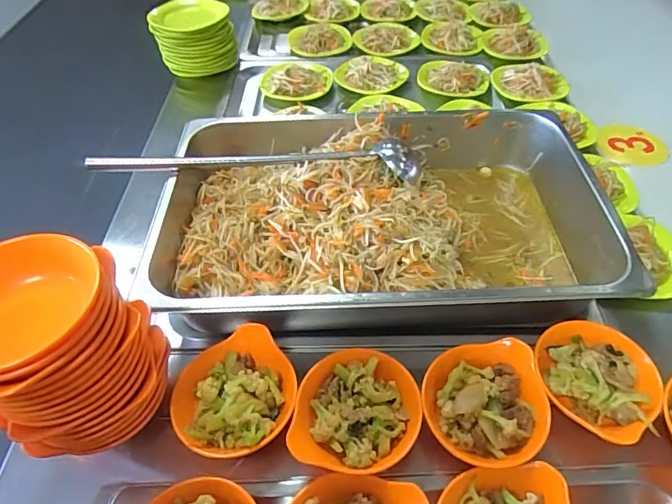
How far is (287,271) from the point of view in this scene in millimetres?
530

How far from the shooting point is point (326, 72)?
0.854 m

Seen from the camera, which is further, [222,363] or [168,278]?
[168,278]

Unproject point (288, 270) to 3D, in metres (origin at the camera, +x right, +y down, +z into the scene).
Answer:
(-0.055, 0.021, 0.530)

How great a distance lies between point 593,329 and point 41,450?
0.529 meters

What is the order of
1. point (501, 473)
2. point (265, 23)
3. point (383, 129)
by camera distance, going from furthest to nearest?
point (265, 23) → point (383, 129) → point (501, 473)

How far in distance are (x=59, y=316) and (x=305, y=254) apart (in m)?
0.243

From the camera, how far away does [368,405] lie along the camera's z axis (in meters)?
0.432

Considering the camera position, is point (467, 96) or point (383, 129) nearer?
point (383, 129)

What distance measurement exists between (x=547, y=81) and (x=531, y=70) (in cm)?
3.3

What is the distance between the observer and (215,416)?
42.6 centimetres

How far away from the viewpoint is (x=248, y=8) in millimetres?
1083

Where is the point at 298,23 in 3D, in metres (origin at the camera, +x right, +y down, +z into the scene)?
(-0.080, -0.487, 0.973)

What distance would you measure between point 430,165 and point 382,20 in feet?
1.574

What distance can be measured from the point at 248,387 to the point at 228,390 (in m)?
0.019

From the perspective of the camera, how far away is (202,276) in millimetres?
513

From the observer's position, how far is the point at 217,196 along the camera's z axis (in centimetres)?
59.7

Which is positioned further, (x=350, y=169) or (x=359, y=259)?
(x=350, y=169)

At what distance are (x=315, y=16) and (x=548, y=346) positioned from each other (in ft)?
2.666

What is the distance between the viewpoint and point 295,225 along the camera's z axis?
526mm

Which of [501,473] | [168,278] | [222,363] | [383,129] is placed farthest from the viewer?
[383,129]

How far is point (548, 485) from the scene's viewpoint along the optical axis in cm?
37.7

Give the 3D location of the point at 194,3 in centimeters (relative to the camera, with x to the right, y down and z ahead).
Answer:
(-24.5, -43.2, 80.1)
